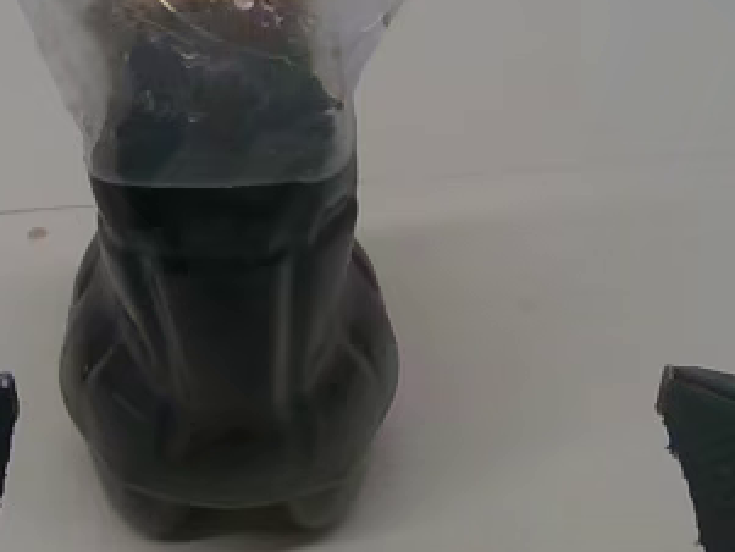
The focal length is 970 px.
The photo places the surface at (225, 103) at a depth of 5 in.
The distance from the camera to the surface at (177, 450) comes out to 6 in.
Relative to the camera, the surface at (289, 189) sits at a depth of 5 in.
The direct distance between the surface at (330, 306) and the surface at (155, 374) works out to 1 in.
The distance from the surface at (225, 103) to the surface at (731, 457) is 3 in.
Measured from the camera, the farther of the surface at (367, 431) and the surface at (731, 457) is the surface at (367, 431).
